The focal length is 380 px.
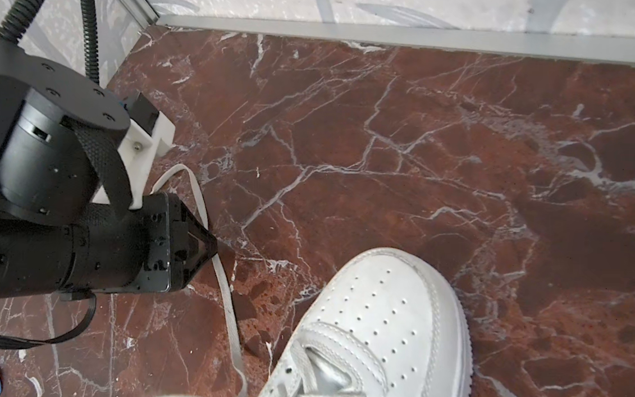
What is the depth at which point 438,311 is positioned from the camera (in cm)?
22.8

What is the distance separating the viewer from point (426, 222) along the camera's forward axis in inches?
11.81

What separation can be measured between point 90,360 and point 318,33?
414mm

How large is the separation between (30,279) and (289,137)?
26.1 centimetres

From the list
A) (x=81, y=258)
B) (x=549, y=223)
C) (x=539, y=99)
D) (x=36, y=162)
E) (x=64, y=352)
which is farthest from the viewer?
(x=64, y=352)

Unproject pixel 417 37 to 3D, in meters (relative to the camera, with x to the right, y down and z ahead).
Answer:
(0.087, -0.140, 0.392)

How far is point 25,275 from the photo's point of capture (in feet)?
0.572

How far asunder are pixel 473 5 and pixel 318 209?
0.212m

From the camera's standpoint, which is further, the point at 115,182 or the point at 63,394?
the point at 63,394

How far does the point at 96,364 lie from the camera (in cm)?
33.9

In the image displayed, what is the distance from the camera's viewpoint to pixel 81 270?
0.671 ft

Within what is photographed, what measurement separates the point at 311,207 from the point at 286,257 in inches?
1.84

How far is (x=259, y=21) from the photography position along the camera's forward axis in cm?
50.6

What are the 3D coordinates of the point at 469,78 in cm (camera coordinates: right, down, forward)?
(11.5, -8.9, 34.4)

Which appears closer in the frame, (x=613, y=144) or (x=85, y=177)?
(x=85, y=177)

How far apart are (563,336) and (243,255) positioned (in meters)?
0.223

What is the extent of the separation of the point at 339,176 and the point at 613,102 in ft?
0.583

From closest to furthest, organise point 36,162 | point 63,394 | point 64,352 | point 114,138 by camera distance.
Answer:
1. point 36,162
2. point 114,138
3. point 63,394
4. point 64,352

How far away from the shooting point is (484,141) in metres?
0.314

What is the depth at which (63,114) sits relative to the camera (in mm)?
145

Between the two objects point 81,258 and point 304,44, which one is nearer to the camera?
point 81,258

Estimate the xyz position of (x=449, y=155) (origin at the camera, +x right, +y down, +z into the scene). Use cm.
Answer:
(9.3, -3.0, 31.8)

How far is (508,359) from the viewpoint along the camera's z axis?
247mm
